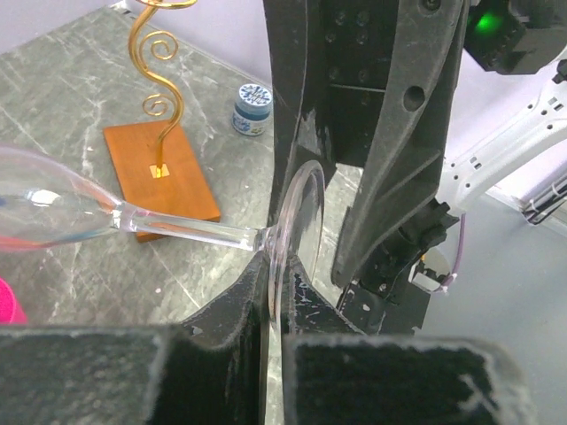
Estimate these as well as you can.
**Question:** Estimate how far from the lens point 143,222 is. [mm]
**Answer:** Roughly 163 millimetres.

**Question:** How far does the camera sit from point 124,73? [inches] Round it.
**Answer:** Roughly 29 inches.

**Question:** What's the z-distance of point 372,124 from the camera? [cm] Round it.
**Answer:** Roughly 19 centimetres.

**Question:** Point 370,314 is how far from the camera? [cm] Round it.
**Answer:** Roughly 56 centimetres.

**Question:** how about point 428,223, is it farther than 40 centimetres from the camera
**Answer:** Yes.

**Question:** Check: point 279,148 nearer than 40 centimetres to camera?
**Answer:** Yes.

